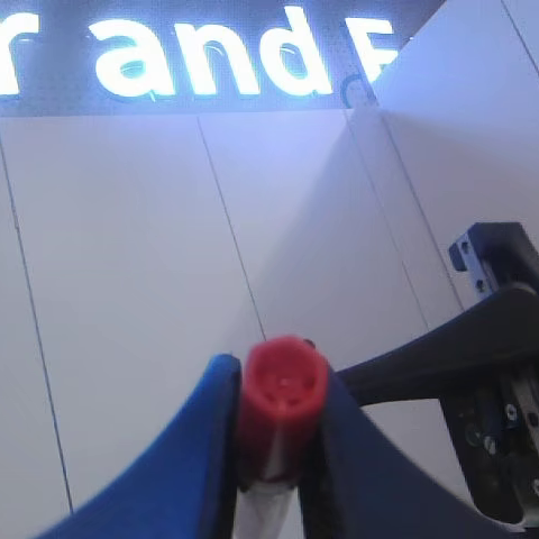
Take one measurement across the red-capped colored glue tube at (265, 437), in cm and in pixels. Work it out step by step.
True size ≈ 1.1 cm
Edge pixels: (237, 433), (308, 443)
Size in the image = √((308 - 237)² + (443 - 433)²) = 72 px
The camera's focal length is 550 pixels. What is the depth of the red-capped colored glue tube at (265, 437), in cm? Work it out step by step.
Depth = focal length · true size / size in the image = 550 · 1.1 / 72 = 8.4 cm
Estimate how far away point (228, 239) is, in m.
1.12
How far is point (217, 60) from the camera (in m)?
1.98
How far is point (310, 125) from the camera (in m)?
1.35
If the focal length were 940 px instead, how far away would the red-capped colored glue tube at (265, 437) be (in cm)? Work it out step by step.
Depth = focal length · true size / size in the image = 940 · 1.1 / 72 = 14.4 cm
